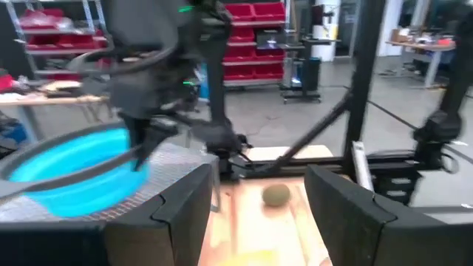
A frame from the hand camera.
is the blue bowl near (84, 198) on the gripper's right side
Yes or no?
no
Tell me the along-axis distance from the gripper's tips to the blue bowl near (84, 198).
about 152 mm
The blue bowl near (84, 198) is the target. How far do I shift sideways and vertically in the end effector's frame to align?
201 mm left and 118 mm down
